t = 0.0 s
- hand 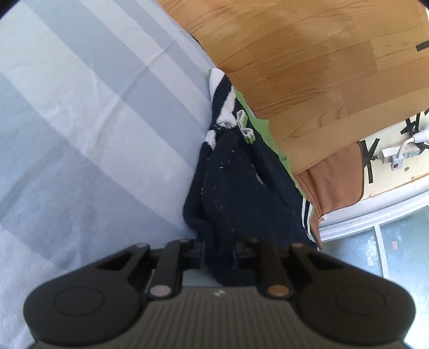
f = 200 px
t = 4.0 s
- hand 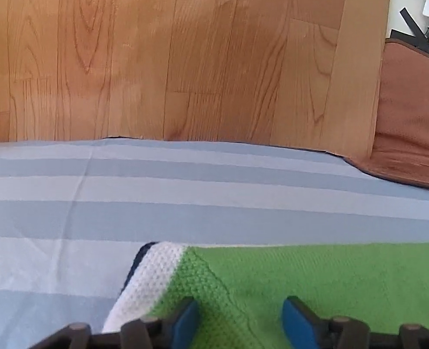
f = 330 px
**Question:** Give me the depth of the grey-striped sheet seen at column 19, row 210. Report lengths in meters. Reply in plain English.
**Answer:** The grey-striped sheet seen at column 19, row 210 is at a depth of 0.286 m.

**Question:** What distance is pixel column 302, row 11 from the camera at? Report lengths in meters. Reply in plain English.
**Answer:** The range from the camera to pixel column 302, row 11 is 0.461 m.

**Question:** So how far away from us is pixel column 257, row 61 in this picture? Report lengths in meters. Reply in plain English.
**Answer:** Pixel column 257, row 61 lies at roughly 0.490 m from the camera.

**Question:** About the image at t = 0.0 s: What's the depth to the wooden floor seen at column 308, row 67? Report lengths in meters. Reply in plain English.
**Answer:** The wooden floor seen at column 308, row 67 lies at roughly 0.340 m from the camera.

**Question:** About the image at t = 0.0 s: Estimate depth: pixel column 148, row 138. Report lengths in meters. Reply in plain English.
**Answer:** The picture puts pixel column 148, row 138 at a depth of 0.145 m.

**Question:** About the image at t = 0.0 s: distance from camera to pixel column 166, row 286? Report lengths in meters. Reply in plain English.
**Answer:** Looking through the camera, pixel column 166, row 286 is about 0.063 m away.

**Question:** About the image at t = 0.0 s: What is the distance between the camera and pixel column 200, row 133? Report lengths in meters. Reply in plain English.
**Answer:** Seen from the camera, pixel column 200, row 133 lies at a depth of 0.207 m.

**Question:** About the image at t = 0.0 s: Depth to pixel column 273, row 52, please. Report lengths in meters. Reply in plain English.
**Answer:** The range from the camera to pixel column 273, row 52 is 0.330 m.

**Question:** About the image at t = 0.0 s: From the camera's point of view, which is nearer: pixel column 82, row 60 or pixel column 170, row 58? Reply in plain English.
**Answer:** Pixel column 82, row 60 and pixel column 170, row 58 differ in depth, and the closer of them is pixel column 82, row 60.

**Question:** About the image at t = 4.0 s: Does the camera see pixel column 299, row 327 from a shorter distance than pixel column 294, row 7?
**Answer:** Yes

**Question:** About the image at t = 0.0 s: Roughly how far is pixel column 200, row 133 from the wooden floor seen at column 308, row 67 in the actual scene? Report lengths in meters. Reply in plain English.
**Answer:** Between pixel column 200, row 133 and the wooden floor seen at column 308, row 67, the distance is 0.315 m.

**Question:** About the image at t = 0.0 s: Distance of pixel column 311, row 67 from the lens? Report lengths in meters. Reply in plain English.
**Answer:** The range from the camera to pixel column 311, row 67 is 0.337 m.

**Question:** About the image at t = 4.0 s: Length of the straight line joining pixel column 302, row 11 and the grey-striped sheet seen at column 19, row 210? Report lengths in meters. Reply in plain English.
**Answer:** Between pixel column 302, row 11 and the grey-striped sheet seen at column 19, row 210, the distance is 0.472 m.

